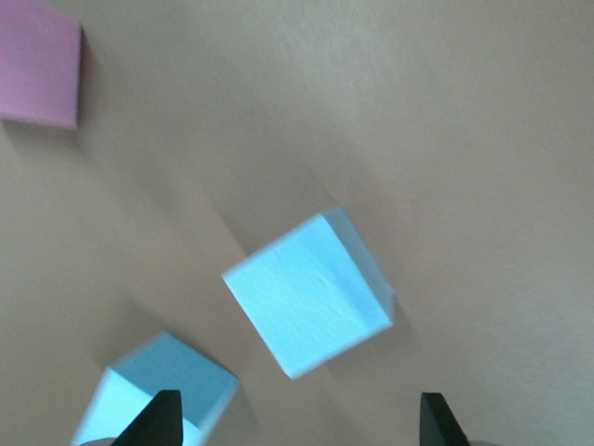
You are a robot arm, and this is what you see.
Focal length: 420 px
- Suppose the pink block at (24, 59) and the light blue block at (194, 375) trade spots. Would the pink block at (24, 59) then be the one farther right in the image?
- yes
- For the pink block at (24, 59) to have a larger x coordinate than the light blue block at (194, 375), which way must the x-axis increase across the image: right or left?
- left
